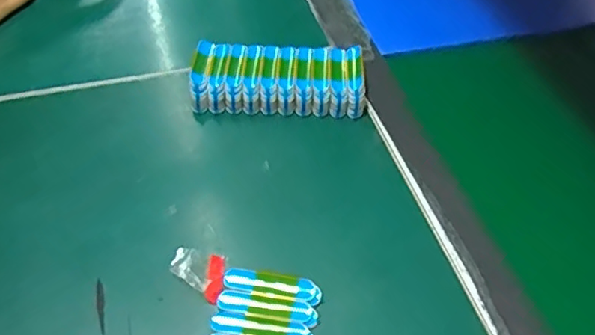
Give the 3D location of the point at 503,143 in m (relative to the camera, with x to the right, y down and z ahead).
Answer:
(0.265, -0.030, 0.762)

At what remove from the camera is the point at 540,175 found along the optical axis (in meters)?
0.78

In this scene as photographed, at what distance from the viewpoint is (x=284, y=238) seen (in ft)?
1.44

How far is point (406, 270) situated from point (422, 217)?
48 mm

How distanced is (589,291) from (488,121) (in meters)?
0.27

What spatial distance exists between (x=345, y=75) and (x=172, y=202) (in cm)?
19.0

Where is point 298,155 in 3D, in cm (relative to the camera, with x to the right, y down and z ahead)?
(0.1, -1.0, 50.3)

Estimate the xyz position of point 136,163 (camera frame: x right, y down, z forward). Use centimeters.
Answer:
(-13.1, -0.3, 48.7)

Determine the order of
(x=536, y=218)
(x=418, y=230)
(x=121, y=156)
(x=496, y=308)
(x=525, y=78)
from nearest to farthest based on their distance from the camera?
(x=496, y=308), (x=418, y=230), (x=121, y=156), (x=525, y=78), (x=536, y=218)

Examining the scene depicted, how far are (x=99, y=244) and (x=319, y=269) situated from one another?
161 millimetres

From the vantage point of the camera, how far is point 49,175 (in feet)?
1.55

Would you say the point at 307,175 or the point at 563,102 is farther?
the point at 563,102

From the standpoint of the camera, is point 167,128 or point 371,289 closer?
point 371,289

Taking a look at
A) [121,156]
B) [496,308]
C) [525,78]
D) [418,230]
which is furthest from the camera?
[525,78]

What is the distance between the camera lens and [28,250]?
1.396 ft

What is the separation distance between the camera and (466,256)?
0.43m

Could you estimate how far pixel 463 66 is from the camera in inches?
27.19

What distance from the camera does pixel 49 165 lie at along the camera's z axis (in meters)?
0.48

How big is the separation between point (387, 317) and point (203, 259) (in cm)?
13.3

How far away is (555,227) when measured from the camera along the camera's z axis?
0.80 metres

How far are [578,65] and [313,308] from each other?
0.49m

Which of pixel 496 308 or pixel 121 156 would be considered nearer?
pixel 496 308

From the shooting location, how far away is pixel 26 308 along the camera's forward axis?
15.66 inches
